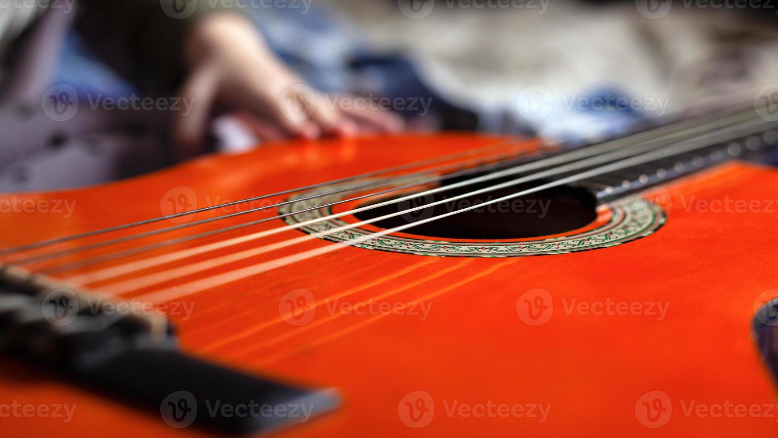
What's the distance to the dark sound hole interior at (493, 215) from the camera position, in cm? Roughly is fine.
34
